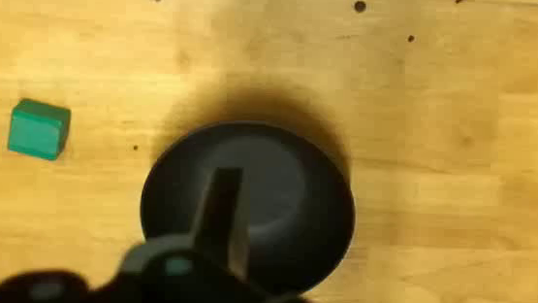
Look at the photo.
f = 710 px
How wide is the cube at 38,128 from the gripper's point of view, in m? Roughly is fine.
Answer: 0.04
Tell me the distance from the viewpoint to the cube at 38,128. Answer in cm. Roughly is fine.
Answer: 47
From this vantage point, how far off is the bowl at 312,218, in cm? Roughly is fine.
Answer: 51
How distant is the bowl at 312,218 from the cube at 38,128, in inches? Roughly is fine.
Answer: 8
